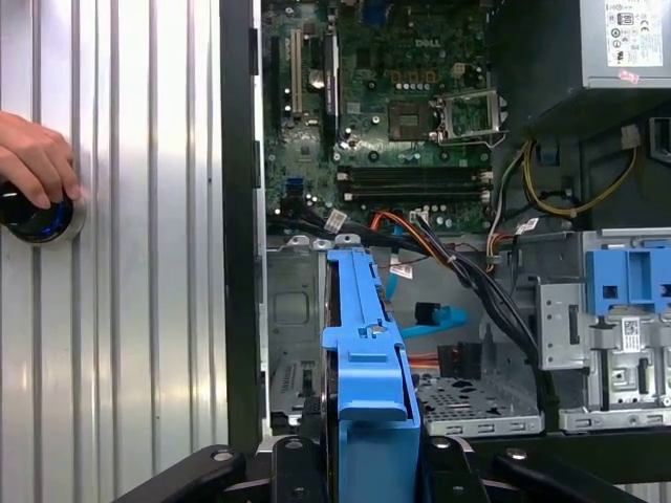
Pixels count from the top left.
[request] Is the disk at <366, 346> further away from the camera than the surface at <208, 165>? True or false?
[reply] False
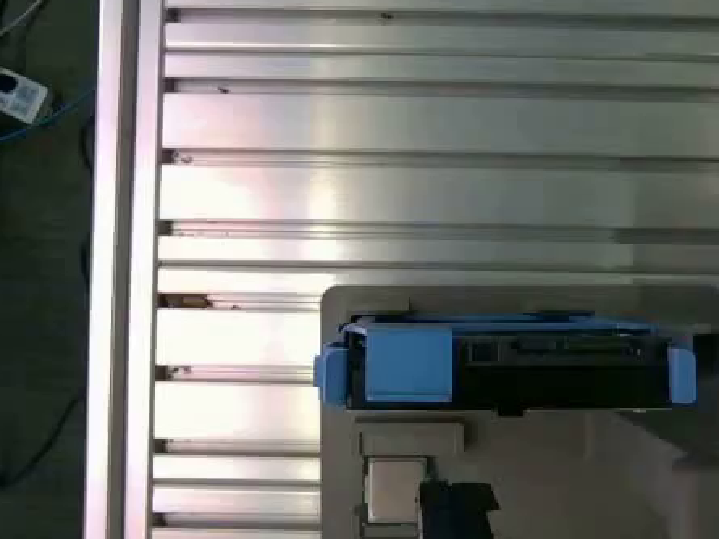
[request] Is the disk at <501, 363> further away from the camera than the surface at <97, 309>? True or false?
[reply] False
